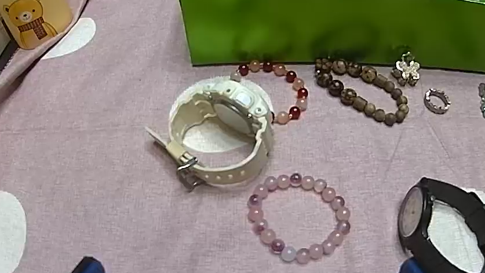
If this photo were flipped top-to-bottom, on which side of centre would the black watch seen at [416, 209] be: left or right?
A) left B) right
B) right
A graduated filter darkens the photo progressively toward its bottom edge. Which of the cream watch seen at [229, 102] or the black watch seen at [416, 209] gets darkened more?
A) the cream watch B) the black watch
B) the black watch
